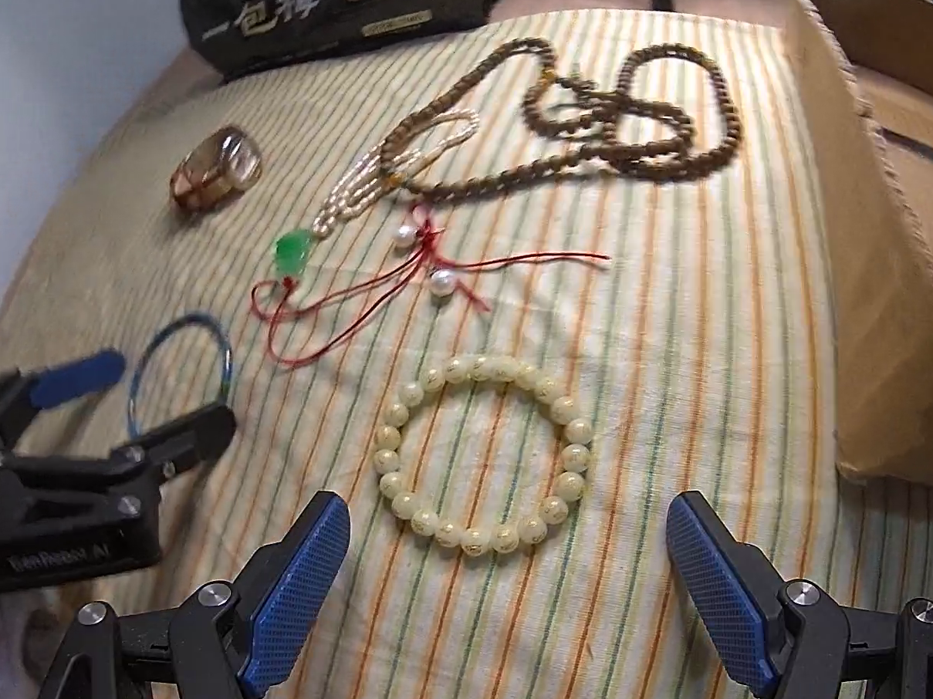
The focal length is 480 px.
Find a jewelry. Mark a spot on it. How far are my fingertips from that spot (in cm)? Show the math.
Where the fingertips would meet: at (511, 499), depth ~ 12.9 cm
Jewelry: at (476, 539), depth ~ 11.7 cm
Forward = object depth - fingertip depth = 11.7 - 12.9 = -1.2 cm
Right of the fingertips ~ -0.9 cm
Down from the fingertips ~ 0.8 cm
Total distance = sqrt(forward**2 + right**2 + down**2) = sqrt((-1.2)**2 + (-0.9)**2 + 0.8**2) = 1.7 cm
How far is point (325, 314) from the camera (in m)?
0.160
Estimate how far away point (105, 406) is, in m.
0.171
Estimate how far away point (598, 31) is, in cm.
21.8
